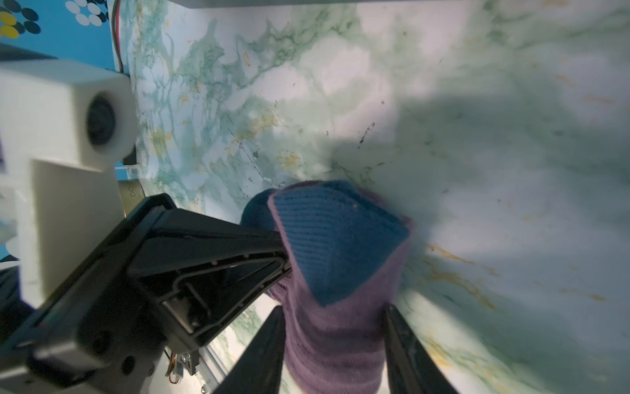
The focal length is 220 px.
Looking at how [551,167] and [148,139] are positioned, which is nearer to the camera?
[551,167]

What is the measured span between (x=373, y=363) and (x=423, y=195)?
2.84 inches

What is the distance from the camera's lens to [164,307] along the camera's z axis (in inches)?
4.22

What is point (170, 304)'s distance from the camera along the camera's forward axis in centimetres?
10.8

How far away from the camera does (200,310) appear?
0.125 metres

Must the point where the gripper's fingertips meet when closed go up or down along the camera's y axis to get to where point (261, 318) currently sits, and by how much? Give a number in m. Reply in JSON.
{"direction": "down", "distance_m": 0.059}

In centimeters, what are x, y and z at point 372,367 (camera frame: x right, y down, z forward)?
(1.7, 7.1, 9.5)

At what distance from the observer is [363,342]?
93mm

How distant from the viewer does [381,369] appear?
0.098 metres

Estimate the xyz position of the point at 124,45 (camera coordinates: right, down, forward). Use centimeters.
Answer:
(-33.7, -22.2, 35.6)

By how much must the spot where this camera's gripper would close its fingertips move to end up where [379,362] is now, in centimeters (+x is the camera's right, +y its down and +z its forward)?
(2.2, 2.0, 0.2)

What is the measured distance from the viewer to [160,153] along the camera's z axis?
0.318m

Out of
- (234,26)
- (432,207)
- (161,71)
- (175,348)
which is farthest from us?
(161,71)

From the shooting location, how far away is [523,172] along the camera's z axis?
3.09 inches

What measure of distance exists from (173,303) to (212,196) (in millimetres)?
139

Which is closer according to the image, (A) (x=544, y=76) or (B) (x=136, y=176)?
(A) (x=544, y=76)

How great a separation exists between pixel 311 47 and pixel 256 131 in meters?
0.072

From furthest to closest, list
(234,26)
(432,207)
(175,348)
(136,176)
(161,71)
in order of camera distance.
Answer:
(136,176) → (161,71) → (234,26) → (175,348) → (432,207)

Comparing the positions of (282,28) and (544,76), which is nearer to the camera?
(544,76)

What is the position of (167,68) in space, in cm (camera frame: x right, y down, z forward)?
(-19.6, -13.8, 26.1)

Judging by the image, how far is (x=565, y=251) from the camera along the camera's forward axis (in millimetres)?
74

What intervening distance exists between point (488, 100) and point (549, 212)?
0.043m

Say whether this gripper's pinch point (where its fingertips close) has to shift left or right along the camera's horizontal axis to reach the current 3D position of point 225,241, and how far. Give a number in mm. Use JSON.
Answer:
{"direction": "left", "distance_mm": 56}

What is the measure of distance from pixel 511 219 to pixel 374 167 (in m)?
0.059

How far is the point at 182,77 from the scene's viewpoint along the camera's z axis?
0.787 ft

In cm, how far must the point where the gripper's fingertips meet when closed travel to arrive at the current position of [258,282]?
5.5

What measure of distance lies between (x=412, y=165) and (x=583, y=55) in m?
0.060
